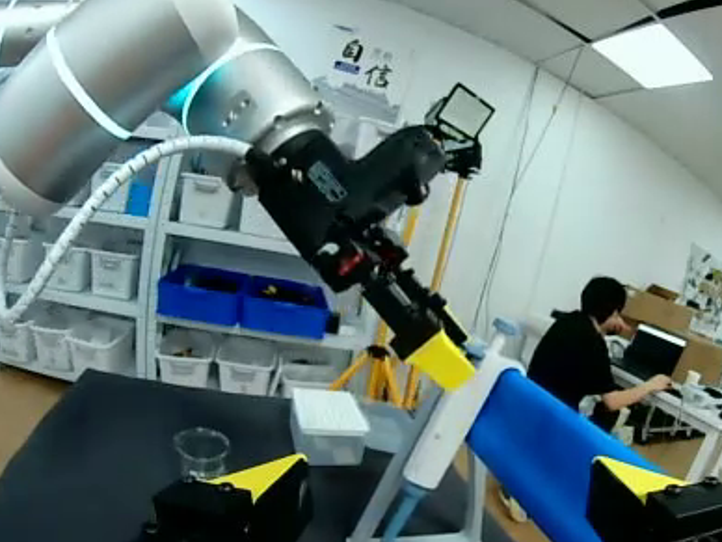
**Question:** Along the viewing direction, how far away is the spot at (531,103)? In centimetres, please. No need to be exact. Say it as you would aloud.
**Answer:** two hundred forty-nine centimetres

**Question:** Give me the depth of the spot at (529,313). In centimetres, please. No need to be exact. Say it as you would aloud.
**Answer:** two hundred seventy-five centimetres

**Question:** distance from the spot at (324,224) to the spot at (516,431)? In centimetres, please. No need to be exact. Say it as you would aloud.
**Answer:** eighteen centimetres

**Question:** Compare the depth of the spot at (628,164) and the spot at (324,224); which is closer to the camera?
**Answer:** the spot at (324,224)

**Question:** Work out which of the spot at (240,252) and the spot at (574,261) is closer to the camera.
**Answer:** the spot at (240,252)

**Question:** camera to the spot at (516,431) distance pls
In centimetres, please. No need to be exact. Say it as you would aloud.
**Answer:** twenty-three centimetres

